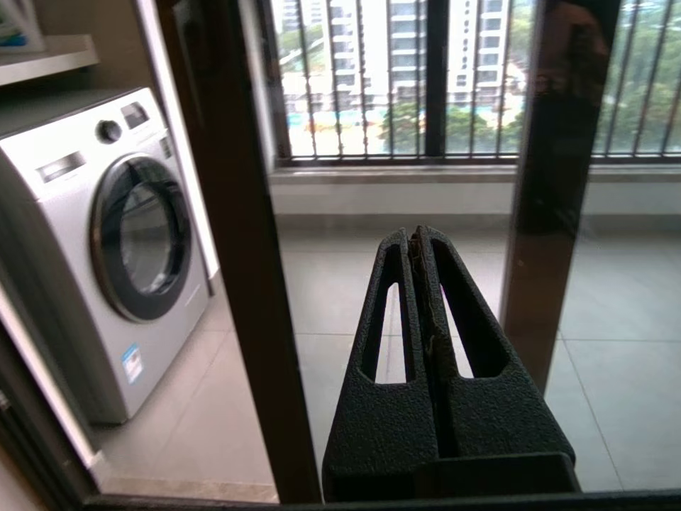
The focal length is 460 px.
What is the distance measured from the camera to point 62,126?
43.05 inches

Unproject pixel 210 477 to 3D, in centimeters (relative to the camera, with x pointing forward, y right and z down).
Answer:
(122.5, -34.3, 58.6)

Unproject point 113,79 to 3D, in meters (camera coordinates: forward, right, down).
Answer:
(1.517, -0.727, -0.568)

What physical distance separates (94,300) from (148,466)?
49.2 cm

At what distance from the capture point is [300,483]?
0.915 meters

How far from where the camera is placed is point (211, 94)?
1.731 feet

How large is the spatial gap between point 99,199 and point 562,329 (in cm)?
107.9

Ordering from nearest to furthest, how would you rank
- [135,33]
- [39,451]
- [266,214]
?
[266,214]
[39,451]
[135,33]

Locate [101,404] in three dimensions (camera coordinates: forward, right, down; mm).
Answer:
(1339, -676, 422)

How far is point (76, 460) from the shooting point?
1078 mm

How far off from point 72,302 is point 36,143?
1.235 ft

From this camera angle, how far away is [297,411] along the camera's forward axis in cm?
80.7

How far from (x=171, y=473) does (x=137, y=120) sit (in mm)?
979

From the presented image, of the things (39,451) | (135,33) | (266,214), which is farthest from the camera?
(135,33)

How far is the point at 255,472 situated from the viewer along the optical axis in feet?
3.965

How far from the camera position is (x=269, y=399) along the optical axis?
79.8 cm

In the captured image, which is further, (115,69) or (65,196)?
(115,69)

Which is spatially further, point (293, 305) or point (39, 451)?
point (39, 451)

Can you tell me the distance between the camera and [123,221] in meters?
1.243

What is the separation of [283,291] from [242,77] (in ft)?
0.965

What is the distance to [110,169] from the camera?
119.5cm

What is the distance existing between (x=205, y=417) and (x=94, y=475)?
341mm

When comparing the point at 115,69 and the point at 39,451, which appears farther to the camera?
the point at 115,69
